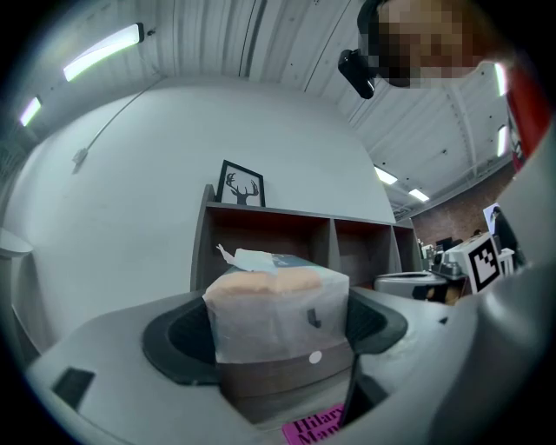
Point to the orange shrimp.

no orange shrimp visible

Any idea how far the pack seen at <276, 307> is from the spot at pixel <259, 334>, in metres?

0.026

